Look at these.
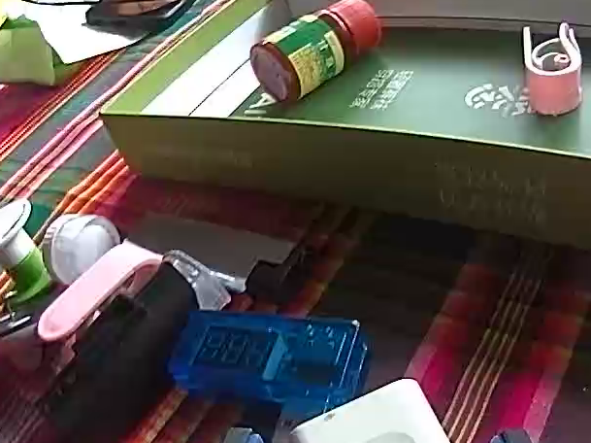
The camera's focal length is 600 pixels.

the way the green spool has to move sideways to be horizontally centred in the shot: right.
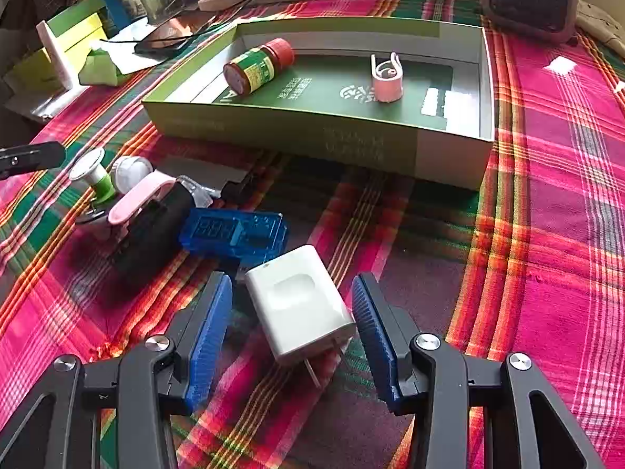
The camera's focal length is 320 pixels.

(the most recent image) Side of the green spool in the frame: left.
